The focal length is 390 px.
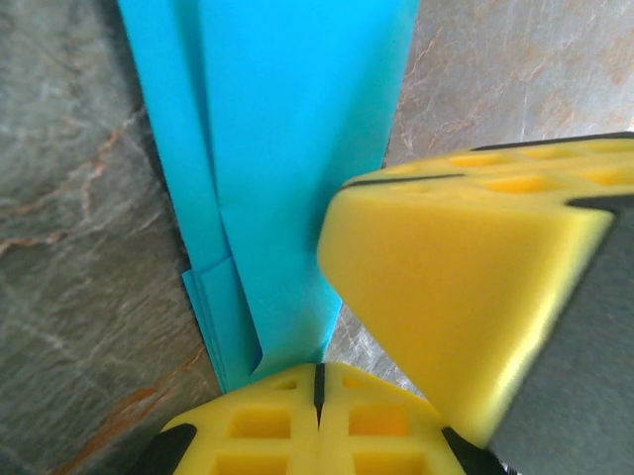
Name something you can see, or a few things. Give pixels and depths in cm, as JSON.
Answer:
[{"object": "paper", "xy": [287, 148], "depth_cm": 5.9}]

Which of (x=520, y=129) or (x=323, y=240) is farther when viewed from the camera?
(x=520, y=129)

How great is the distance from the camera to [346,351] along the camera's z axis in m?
0.105

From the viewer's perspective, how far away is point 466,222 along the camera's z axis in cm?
4.9

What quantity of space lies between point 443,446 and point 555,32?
0.163 metres

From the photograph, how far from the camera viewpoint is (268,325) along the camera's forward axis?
0.072 meters

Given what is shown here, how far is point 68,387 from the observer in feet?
0.170

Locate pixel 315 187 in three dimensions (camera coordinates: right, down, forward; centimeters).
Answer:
(0.1, -0.9, 6.6)

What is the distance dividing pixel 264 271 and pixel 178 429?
0.094ft

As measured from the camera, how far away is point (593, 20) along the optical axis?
185mm

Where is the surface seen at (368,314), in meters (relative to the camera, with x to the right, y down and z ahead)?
(0.009, 0.012, 0.062)

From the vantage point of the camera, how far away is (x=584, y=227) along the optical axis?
4.1 centimetres

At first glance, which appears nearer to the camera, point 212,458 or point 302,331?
point 212,458

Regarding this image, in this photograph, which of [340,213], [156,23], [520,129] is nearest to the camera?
[156,23]

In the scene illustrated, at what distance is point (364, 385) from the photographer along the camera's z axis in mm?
78

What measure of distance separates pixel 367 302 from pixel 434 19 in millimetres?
68

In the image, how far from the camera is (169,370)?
63 millimetres

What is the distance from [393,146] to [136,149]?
0.060 metres
